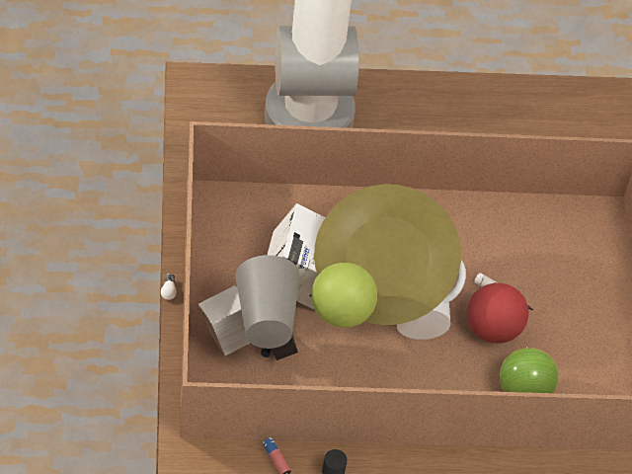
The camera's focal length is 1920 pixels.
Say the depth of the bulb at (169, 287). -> 245 cm
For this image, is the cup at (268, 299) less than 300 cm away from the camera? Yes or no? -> Yes
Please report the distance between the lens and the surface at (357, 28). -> 371 cm
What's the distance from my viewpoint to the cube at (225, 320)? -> 237 cm
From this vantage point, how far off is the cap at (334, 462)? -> 231 cm
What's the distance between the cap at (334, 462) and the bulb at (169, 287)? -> 33 cm
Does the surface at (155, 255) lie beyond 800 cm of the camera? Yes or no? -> No
